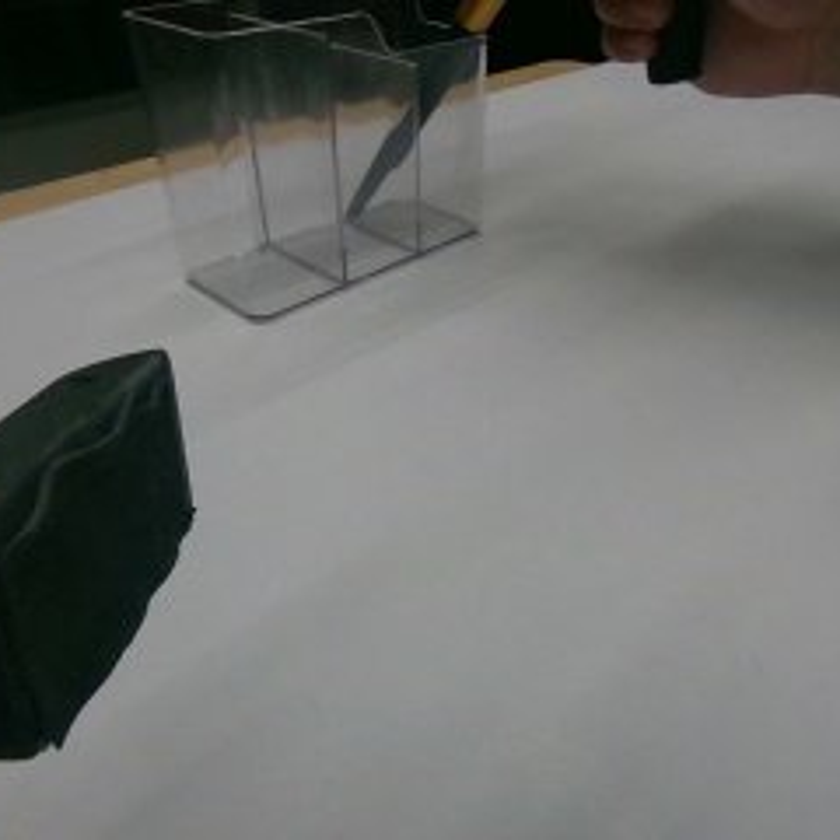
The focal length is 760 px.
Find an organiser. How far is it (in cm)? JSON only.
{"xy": [316, 99], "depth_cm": 26.6}
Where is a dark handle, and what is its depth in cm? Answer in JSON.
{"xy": [666, 64], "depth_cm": 32.8}
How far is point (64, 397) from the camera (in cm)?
7.9
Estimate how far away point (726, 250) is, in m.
0.36
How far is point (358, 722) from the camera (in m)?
0.16
